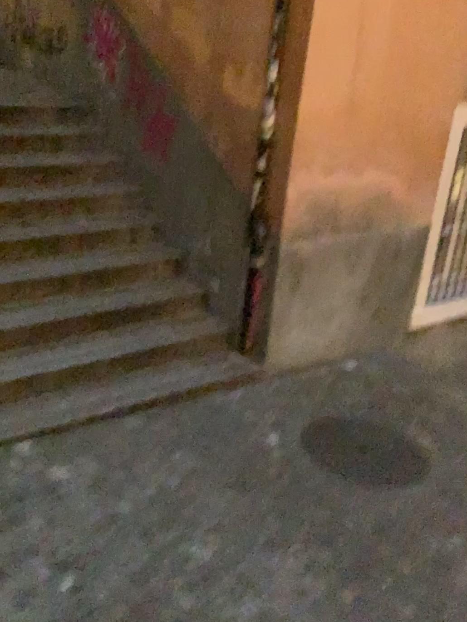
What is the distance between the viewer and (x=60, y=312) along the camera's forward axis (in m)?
4.50

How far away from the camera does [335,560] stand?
10.9ft

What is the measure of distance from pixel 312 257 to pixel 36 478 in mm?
2286

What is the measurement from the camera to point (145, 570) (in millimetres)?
3085

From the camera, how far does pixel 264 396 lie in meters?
4.62

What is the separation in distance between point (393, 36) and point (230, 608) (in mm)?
3514

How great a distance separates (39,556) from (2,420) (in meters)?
1.04

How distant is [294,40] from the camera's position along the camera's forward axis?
13.5ft

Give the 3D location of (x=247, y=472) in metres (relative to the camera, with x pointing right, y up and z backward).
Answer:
(0.07, -0.83, -3.85)

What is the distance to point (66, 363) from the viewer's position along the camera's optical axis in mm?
4284

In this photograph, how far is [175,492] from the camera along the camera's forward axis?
361 cm

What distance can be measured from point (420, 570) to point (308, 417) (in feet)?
4.08

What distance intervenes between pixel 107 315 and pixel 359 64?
226 cm

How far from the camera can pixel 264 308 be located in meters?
4.86

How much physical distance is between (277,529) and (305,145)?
7.41 feet

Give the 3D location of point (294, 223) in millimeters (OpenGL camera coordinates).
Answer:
(393, 559, -4685)

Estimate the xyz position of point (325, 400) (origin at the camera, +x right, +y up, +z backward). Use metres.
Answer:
(0.57, -0.56, -4.64)

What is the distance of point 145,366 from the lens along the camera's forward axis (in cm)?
457
